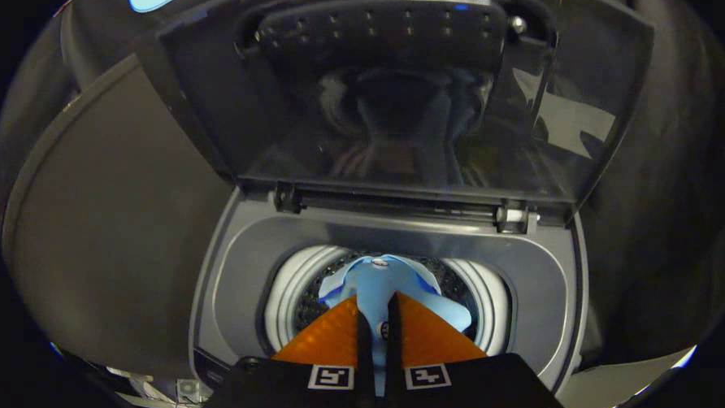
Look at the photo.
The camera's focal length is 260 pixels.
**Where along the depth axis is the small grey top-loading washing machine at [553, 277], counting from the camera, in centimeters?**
Approx. 19.7 cm.

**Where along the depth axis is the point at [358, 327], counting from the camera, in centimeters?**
Approx. 11.3 cm.

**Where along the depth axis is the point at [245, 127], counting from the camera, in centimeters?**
Approx. 21.1 cm.

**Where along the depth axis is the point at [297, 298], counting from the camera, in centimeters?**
Approx. 31.2 cm.

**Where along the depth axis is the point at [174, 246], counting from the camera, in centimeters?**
Approx. 23.3 cm.

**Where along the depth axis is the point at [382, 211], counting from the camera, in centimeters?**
Approx. 26.5 cm.

